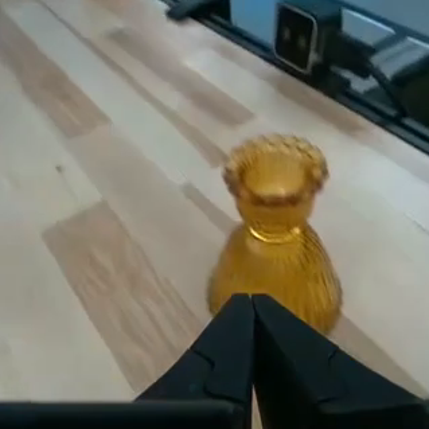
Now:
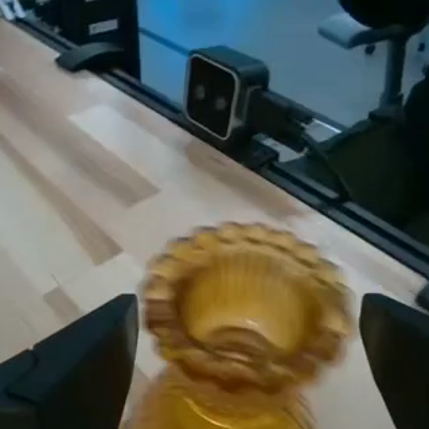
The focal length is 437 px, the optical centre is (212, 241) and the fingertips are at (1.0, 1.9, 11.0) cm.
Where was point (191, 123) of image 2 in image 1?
[279, 59]
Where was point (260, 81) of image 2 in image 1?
[334, 23]
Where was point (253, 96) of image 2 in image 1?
[329, 35]
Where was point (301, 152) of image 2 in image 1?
[368, 78]
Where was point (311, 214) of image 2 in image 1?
[373, 129]
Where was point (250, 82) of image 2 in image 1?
[327, 24]
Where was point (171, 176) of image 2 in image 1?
[263, 104]
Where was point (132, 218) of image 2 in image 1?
[236, 136]
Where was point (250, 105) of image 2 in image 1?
[326, 42]
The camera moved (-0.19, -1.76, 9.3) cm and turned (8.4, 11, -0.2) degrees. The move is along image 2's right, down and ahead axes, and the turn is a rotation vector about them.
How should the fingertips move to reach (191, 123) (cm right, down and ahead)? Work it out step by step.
Same point in image 1: (279, 59)
Lens distortion: small
Corrected for the turn = (279, 59) rotated by (-8.4, -11, 0.2) degrees = (194, 132)
Shift in y = 132 − 123 = 9 px, too small to triangulate
Depth by eye ≈ 29.4 cm
Right of the camera = (x − centre x) × depth ÷ focal length = (191 − 212) × 29.4 ÷ 437 = -1.4 cm
Down from the camera = (y − centre y) × depth ÷ focal length = (123 − 241) × 29.4 ÷ 437 = -7.9 cm
From the fingertips = (right, down, depth) − fingertips = (-1.4, -7.9, 29.4) − (1.0, 1.9, 11.0) = (-2.4, -9.8, 18.4) cm
If I closed now, would that point be between the fingertips? no
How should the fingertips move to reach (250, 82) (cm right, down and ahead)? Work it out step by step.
Same point in image 1: (327, 24)
Lens distortion: small, but the parallax is too slight for a reliable depth
Depth by eye ≈ 25.4 cm
Right of the camera = (x − centre x) × depth ÷ focal length = (250 − 212) × 25.4 ÷ 437 = 2.2 cm
Down from the camera = (y − centre y) × depth ÷ focal length = (82 − 241) × 25.4 ÷ 437 = -9.2 cm
From the fingertips = (right, down, depth) − fingertips = (2.2, -9.2, 25.4) − (1.0, 1.9, 11.0) = (1.2, -11.1, 14.4) cm
If I closed now, would that point be between the fingertips? no
